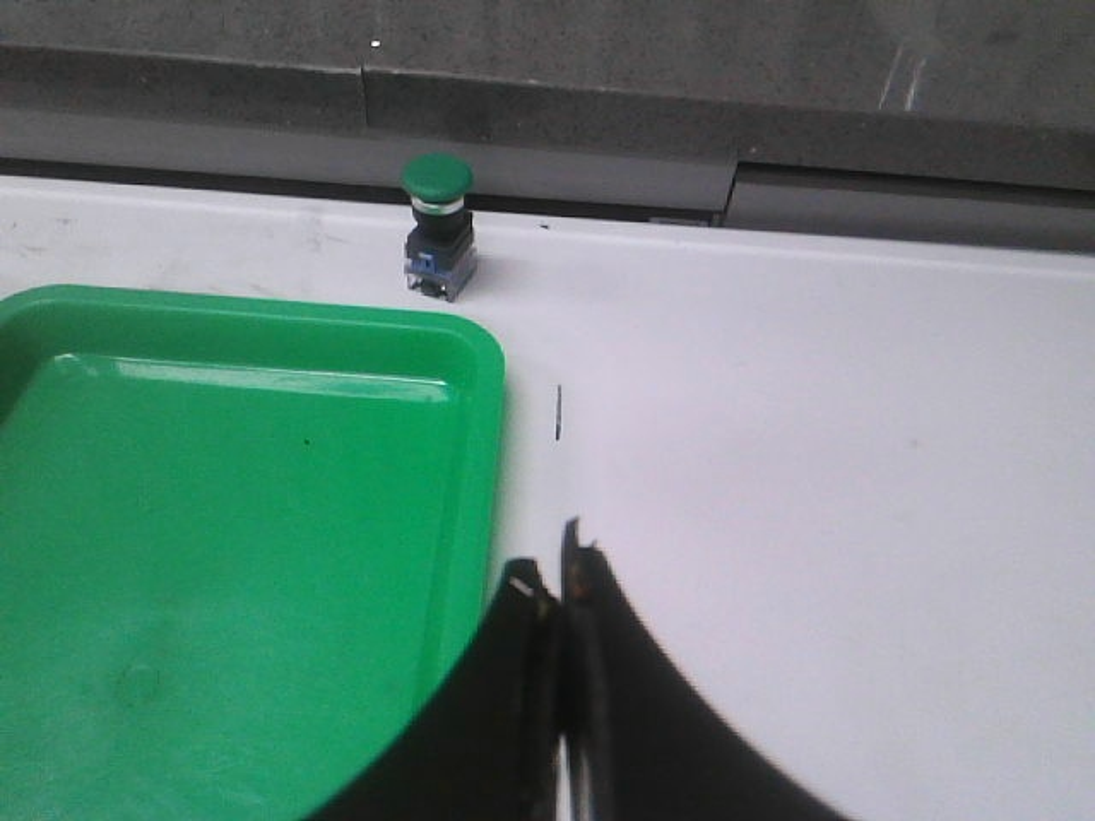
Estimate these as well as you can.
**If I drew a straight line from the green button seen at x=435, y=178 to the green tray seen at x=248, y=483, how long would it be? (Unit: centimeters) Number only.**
18.0

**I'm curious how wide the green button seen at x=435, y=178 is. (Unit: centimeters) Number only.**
3.5

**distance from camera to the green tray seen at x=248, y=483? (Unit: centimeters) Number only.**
39.4

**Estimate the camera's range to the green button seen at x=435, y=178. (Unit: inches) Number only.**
17.3

